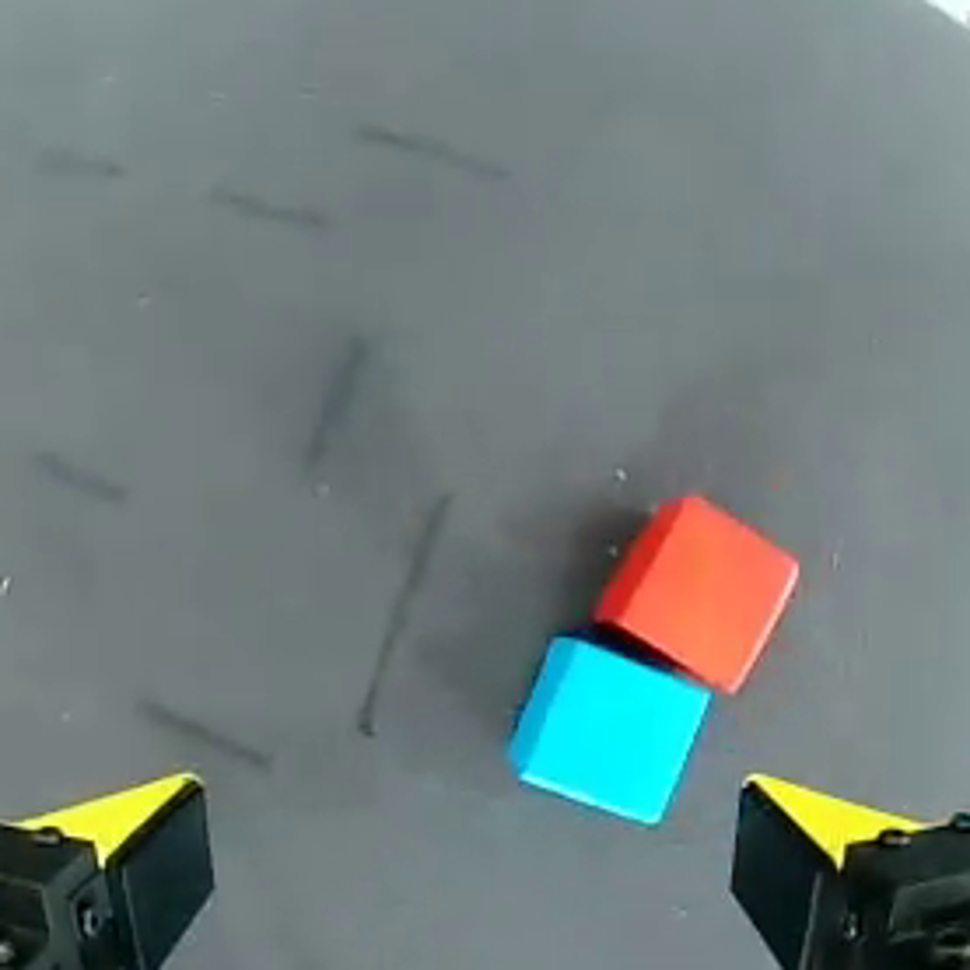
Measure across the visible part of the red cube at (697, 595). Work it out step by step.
Physical size ≈ 3.1 cm
Endpoints: (663, 655), (740, 522)
Size in pixels = √((740 - 663)² + (655 - 522)²) = 154 px
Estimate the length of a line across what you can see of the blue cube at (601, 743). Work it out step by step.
Physical size ≈ 2.9 cm
Endpoints: (580, 799), (633, 662)
Size in pixels = √((633 - 580)² + (799 - 662)²) = 147 px
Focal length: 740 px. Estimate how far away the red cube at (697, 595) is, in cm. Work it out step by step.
Depth = focal length · physical size / size in pixels = 740 · 3.1 / 154 = 14.9 cm
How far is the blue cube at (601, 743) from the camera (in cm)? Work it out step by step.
Depth = focal length · physical size / size in pixels = 740 · 2.9 / 147 = 14.6 cm
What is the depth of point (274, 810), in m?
0.162
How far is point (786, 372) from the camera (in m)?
0.180
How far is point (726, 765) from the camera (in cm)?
16.9
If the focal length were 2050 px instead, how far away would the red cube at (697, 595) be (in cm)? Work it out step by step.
Depth = focal length · physical size / size in pixels = 2050 · 3.1 / 154 = 41.3 cm
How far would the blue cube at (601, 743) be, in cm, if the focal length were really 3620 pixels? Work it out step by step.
Depth = focal length · physical size / size in pixels = 3620 · 2.9 / 147 = 71.4 cm
